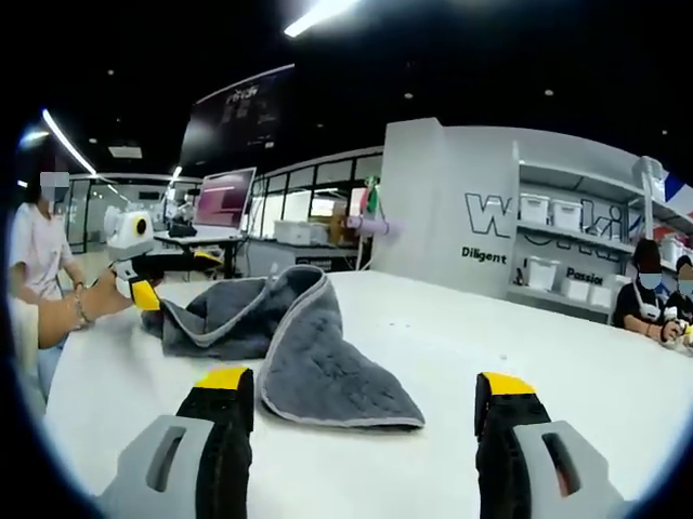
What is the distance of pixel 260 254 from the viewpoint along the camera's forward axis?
2.495m

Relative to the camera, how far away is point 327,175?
426.9cm

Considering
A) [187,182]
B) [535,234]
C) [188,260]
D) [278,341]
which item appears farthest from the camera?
[187,182]

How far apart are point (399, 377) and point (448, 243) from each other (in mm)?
2481

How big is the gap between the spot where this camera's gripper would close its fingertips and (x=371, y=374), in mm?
103

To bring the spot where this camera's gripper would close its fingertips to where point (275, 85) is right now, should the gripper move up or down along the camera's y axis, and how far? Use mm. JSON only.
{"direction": "up", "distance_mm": 674}

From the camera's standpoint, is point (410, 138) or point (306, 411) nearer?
point (306, 411)

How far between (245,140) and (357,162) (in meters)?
3.585

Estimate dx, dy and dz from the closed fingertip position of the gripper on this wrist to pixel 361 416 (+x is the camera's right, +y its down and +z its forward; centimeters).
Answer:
(-1.0, 7.5, 4.7)

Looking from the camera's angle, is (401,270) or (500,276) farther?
(401,270)

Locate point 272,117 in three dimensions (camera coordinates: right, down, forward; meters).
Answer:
(-0.277, -0.485, 0.567)

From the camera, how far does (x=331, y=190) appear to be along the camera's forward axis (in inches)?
166.10

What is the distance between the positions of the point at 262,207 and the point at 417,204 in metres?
4.548

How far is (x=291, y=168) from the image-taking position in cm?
490.5

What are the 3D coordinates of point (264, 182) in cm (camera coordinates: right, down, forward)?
(-259.7, -241.3, 554.2)

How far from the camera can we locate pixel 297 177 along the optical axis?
4821mm

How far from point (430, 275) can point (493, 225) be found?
950mm

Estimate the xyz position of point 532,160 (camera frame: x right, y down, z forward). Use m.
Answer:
(1.930, -1.237, 1.810)

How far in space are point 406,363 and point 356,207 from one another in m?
3.807

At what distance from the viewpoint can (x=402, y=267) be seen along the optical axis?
273.7cm

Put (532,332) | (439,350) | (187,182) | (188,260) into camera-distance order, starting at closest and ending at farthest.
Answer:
(188,260)
(439,350)
(532,332)
(187,182)

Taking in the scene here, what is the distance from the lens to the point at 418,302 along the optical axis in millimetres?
656

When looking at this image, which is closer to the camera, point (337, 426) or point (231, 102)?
point (337, 426)

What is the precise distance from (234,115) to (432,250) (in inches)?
95.36

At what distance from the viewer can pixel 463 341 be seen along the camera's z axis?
0.389m

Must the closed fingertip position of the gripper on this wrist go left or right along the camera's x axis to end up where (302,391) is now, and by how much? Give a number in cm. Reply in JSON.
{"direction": "left", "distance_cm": 6.7}

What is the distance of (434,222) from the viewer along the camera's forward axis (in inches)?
100.00
